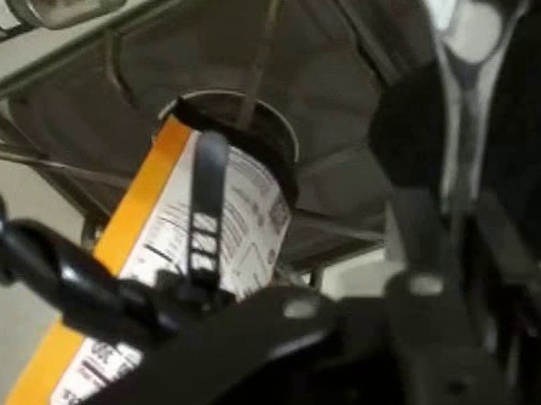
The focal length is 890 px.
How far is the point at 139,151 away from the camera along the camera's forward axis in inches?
20.45

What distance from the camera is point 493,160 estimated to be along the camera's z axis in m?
0.34

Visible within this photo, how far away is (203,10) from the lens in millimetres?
446

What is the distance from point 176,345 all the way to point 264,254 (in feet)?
1.09

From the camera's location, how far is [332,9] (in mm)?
436

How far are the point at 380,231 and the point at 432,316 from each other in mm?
431

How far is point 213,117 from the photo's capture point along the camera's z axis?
17.77 inches

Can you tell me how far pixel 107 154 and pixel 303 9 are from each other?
0.516ft

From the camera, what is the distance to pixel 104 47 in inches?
18.43

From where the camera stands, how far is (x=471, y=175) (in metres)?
0.16

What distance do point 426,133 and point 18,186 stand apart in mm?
310

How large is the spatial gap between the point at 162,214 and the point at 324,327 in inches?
11.34

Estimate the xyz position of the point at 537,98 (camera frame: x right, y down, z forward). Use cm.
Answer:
(9.6, -3.8, 31.8)

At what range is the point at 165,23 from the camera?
454mm

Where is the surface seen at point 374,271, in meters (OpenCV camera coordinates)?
(0.066, 0.043, 0.565)

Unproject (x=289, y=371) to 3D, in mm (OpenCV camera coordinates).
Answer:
(2, 21, 113)

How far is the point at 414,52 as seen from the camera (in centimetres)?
45.0

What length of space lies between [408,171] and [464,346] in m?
0.24
